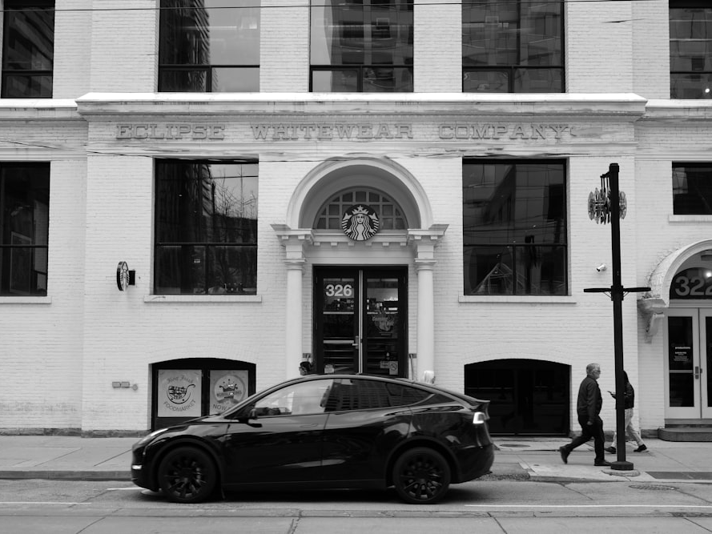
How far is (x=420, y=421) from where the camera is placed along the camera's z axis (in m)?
9.55

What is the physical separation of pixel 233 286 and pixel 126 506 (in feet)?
22.9

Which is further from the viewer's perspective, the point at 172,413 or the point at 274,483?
the point at 172,413

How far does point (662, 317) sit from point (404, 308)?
5.08 meters

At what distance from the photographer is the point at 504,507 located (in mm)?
9487

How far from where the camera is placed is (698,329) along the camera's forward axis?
16152mm

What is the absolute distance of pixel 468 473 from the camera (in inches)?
376

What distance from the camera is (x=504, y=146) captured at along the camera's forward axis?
619 inches

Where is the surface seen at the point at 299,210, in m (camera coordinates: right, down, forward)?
(-1.12, -1.11, 15.52)

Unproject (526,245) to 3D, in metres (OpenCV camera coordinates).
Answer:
(3.48, -0.44, 15.94)

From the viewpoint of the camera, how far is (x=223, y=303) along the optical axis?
15.7 m

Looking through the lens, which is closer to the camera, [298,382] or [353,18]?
[298,382]

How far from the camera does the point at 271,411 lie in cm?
971

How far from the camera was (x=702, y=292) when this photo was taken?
16260 mm

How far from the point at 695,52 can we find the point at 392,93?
653 centimetres

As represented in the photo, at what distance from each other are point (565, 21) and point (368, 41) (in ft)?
13.5

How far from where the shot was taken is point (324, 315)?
53.2 feet

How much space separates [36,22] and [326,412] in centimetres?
1212

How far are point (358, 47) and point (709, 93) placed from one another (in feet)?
24.5

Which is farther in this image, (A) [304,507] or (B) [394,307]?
(B) [394,307]

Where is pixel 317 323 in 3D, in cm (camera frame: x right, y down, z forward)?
(-79, 115, 1612)
